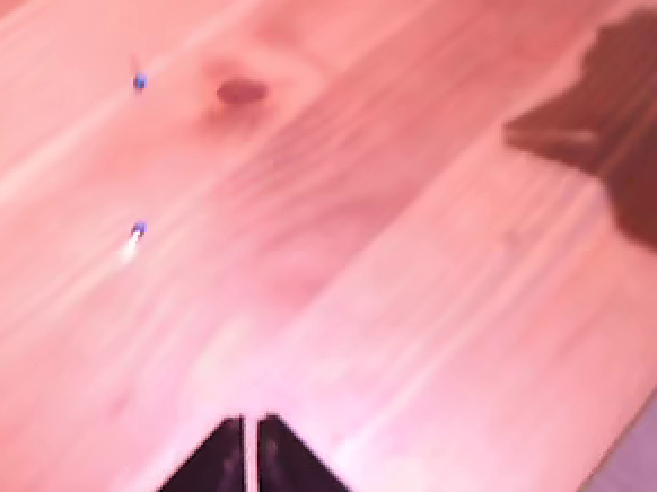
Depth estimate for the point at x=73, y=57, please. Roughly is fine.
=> 32 cm
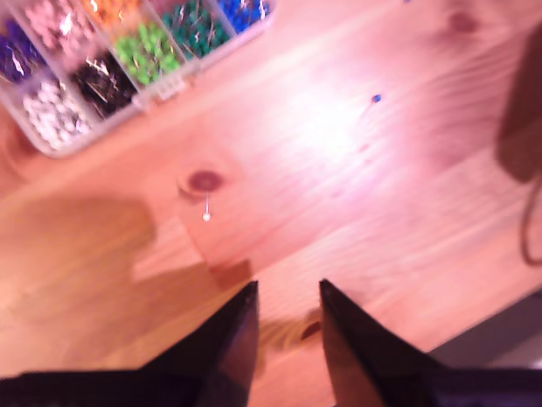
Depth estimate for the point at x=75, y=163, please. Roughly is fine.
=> 19 cm
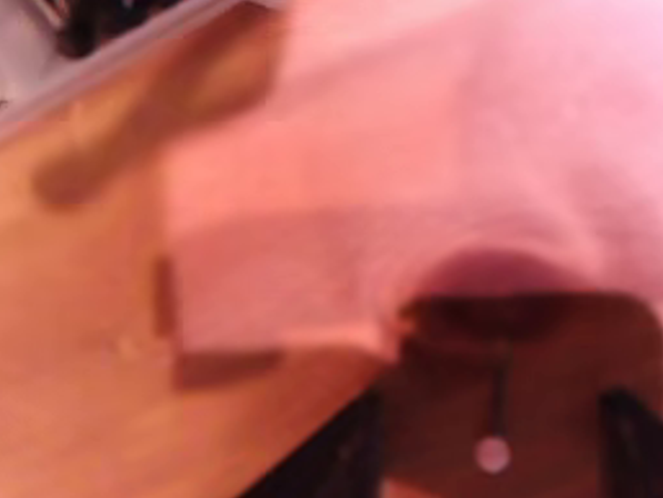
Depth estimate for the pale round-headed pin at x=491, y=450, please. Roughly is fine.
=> 13 cm
